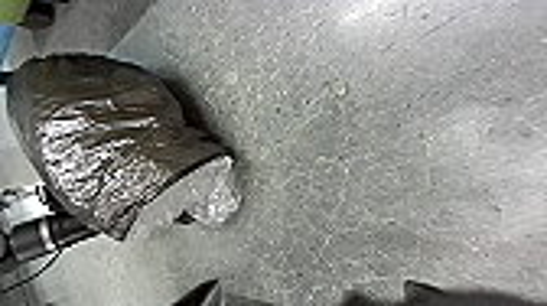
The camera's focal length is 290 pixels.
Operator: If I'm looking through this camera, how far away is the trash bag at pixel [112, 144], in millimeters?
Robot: 360
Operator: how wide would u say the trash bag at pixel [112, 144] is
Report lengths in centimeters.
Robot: 18.6
